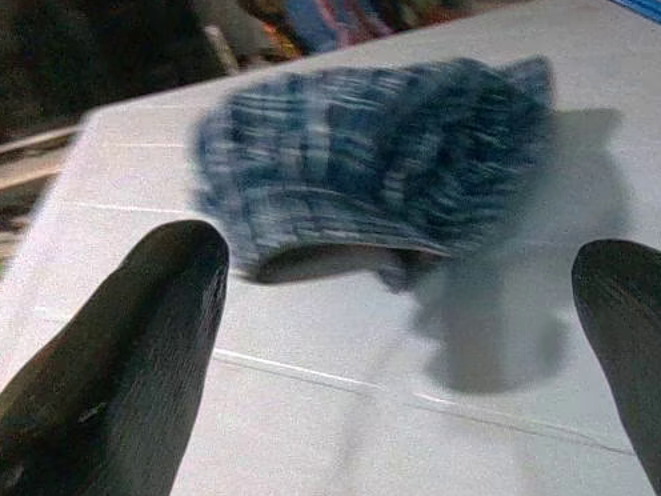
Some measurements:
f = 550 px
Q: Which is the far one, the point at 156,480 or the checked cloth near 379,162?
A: The checked cloth near 379,162.
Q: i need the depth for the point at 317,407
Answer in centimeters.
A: About 19.9 centimeters.
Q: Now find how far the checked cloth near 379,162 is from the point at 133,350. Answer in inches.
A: About 6.5 inches.
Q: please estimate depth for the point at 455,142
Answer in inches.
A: About 11.3 inches.
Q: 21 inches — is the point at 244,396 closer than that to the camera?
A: Yes.
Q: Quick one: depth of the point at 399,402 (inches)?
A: About 7.6 inches.
